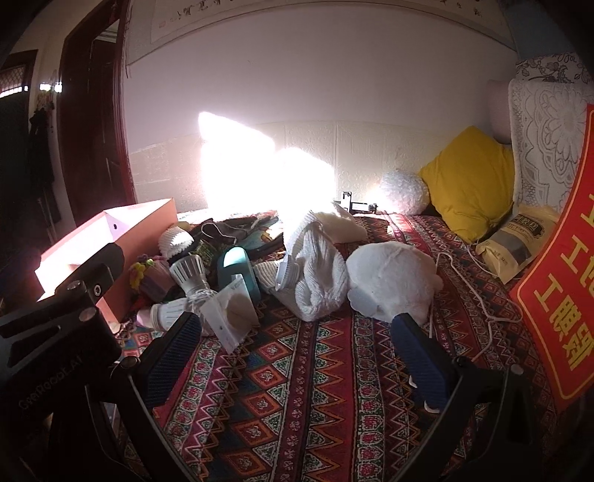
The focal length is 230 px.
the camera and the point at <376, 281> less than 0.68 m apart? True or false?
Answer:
True.
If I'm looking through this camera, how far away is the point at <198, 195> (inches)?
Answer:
It's 36.2 in away.
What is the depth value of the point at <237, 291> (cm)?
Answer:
I'd estimate 30.5 cm.
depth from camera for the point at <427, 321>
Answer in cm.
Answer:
That's 28.6 cm.
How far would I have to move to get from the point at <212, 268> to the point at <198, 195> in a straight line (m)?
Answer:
0.610 m or so.
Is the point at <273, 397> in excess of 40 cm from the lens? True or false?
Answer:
False.
